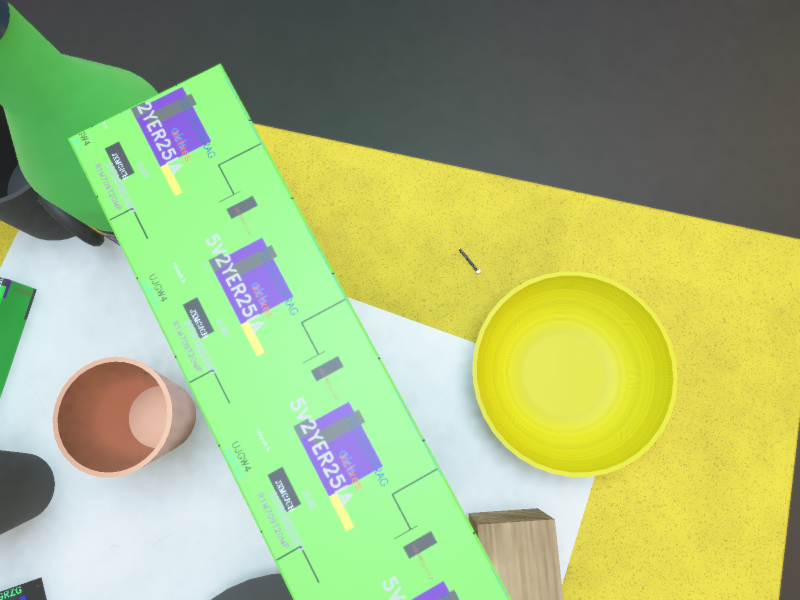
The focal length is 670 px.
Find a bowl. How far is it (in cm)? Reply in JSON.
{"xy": [574, 374], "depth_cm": 48.8}
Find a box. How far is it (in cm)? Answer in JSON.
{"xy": [278, 355], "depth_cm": 20.3}
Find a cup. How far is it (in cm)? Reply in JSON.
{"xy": [120, 417], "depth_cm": 47.0}
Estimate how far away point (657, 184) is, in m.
1.495
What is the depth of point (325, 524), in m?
0.194
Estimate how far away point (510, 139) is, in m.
1.513
